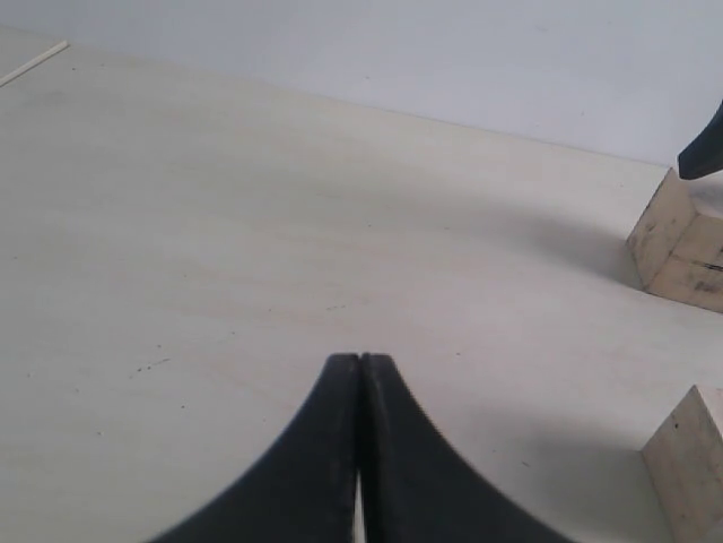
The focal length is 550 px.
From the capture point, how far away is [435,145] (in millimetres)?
604

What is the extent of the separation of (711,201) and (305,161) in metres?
0.34

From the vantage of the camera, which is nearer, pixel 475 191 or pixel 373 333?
pixel 373 333

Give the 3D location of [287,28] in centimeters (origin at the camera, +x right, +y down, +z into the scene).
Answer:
(-8.1, -24.5, 63.1)

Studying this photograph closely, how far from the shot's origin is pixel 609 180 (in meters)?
0.61

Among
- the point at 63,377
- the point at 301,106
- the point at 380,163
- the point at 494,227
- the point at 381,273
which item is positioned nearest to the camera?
the point at 63,377

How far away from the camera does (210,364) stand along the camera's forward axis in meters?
0.33

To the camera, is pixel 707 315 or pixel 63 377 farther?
pixel 707 315

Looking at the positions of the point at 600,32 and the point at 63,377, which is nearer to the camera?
the point at 63,377

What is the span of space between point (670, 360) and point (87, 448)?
36.4 centimetres

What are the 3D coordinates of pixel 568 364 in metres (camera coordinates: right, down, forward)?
(0.137, 0.077, 0.365)

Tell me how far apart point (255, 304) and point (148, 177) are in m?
0.18

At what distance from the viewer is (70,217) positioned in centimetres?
41.2

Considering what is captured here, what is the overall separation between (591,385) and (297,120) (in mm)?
398

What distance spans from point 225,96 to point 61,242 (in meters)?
0.29

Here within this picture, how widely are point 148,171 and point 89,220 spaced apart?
3.16 inches

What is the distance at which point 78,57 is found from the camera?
64.6 cm

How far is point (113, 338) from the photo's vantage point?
0.33m

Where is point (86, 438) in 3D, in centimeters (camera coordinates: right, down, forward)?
(-13.5, 9.5, 27.7)

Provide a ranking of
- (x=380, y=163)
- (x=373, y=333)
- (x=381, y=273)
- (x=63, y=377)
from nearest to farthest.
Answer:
(x=63, y=377)
(x=373, y=333)
(x=381, y=273)
(x=380, y=163)

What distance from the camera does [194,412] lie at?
29.7 cm

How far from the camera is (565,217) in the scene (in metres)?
0.52

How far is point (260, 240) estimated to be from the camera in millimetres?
424
